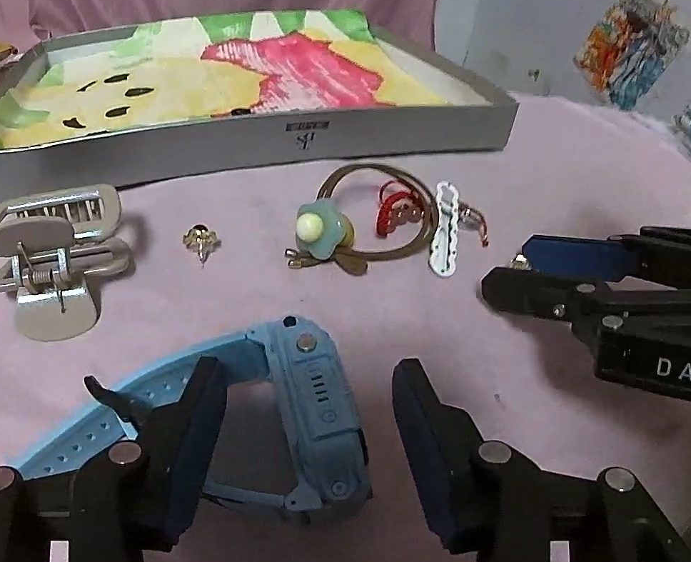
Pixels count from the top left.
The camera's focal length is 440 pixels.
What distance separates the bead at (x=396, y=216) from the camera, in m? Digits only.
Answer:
0.210
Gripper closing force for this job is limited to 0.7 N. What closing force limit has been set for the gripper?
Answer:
0.7 N
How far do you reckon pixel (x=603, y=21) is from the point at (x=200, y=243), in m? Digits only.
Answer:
1.244
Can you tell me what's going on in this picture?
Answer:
Black gripper fingers are positioned around a light blue watch on a pink cloth, with a hair clip, a small gold ornament, hair accessories and a shallow box with a colourful inside nearby.
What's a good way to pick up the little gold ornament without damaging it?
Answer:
Pinch it gently by its edges.
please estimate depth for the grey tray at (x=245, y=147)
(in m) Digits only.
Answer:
0.207
